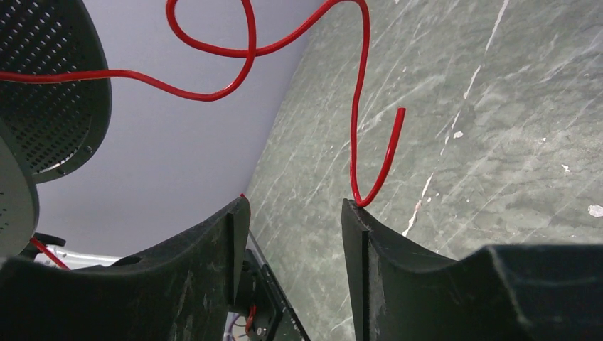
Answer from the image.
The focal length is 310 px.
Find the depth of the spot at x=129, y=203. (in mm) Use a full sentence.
The spot at x=129, y=203 sits 667 millimetres from the camera.

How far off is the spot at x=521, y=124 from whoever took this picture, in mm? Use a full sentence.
The z-distance from the camera to the spot at x=521, y=124 is 217 millimetres.

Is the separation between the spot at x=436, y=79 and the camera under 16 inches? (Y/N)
Y

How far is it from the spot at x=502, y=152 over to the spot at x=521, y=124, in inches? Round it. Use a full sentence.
The actual distance between the spot at x=502, y=152 and the spot at x=521, y=124 is close to 1 inch.

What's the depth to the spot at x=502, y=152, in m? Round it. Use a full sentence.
The camera sees the spot at x=502, y=152 at a depth of 0.22 metres.

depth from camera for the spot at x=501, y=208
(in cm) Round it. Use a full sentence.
Seen from the camera, the spot at x=501, y=208 lies at a depth of 21 centimetres.

